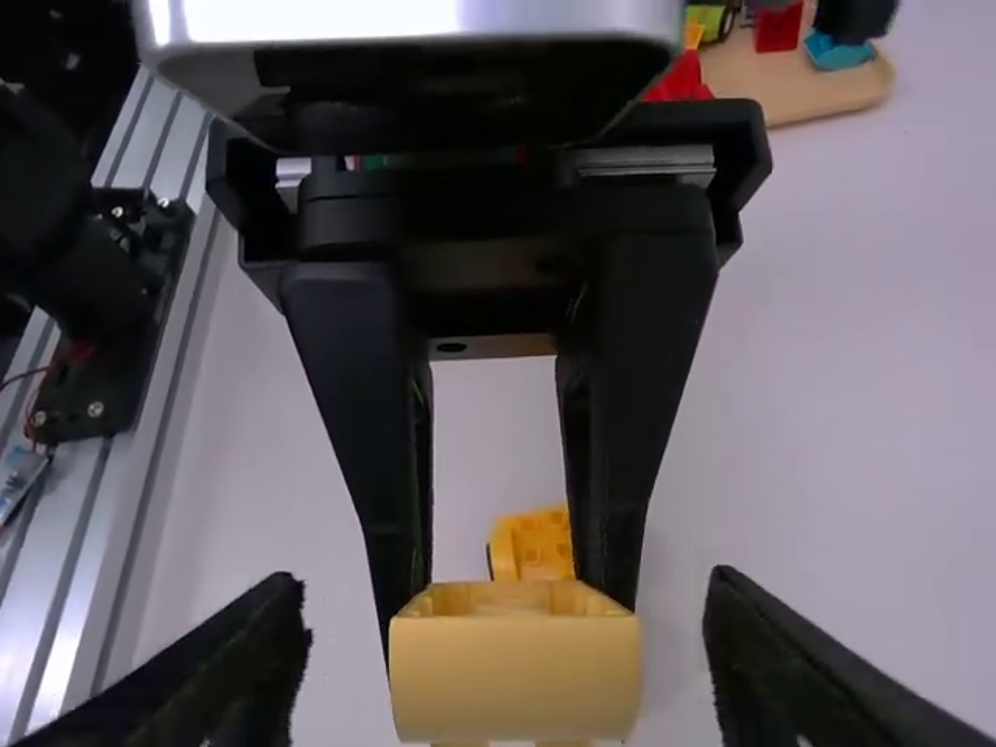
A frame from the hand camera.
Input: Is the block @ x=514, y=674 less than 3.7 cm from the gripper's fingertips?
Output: Yes
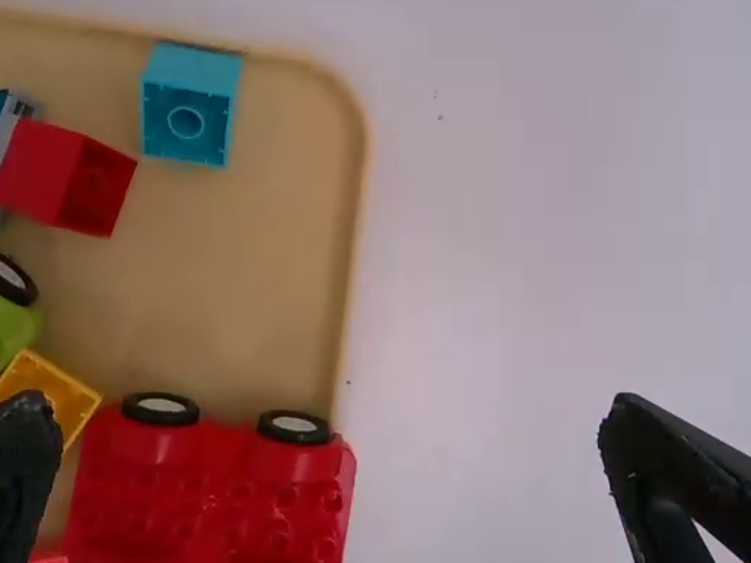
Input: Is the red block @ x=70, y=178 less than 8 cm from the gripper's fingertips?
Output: No
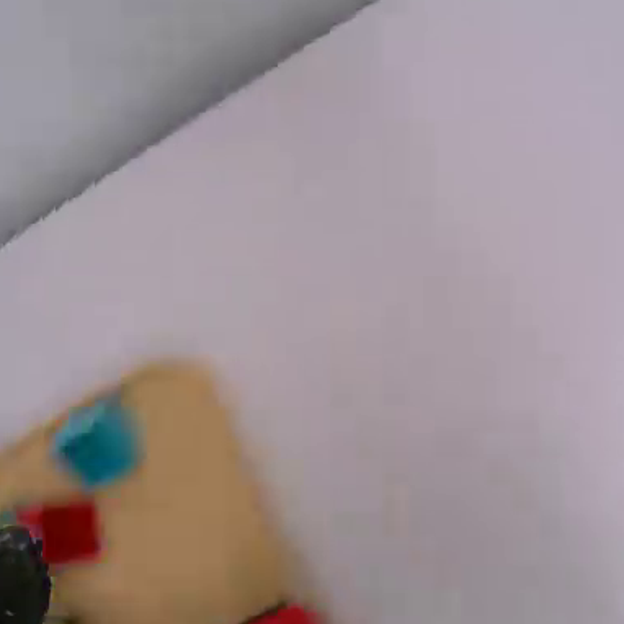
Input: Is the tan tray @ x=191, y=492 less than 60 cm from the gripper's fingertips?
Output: Yes
